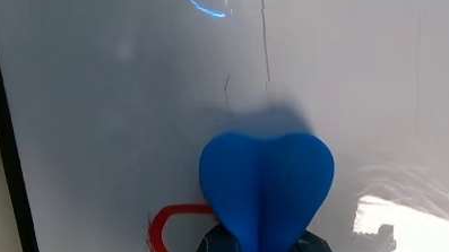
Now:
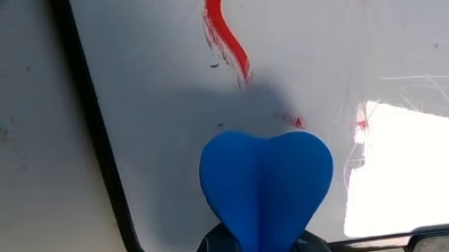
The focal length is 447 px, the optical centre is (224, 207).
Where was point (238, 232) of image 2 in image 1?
on the gripper
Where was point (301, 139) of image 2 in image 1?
on the gripper
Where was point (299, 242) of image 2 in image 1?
on the gripper
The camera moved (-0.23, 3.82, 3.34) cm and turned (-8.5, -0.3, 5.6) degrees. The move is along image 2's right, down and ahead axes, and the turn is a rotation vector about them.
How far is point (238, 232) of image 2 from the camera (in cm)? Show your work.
Same point in image 1: it moves with the camera, so can't triangulate
Estimated depth ~ 10.6 cm
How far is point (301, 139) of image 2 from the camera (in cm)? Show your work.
Same point in image 1: it moves with the camera, so can't triangulate
Estimated depth ~ 10.9 cm
